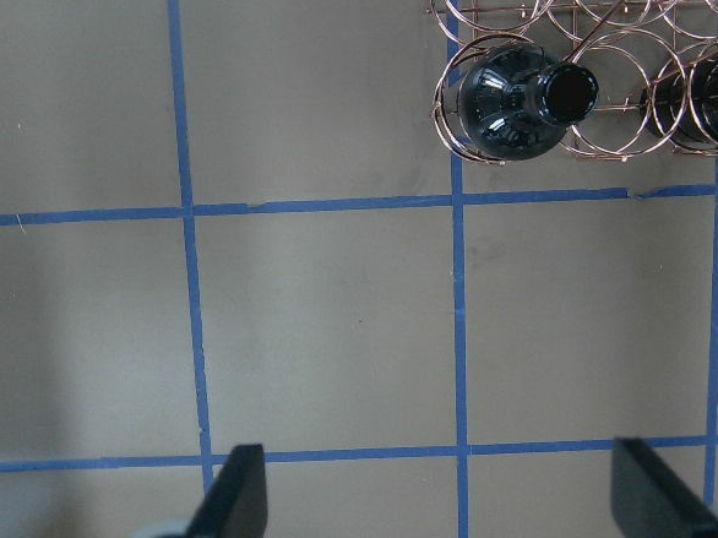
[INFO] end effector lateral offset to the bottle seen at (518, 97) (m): right by 0.057
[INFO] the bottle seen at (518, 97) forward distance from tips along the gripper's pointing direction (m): 0.166
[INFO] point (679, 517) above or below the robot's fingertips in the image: below
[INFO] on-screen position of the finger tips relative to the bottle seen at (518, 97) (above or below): below
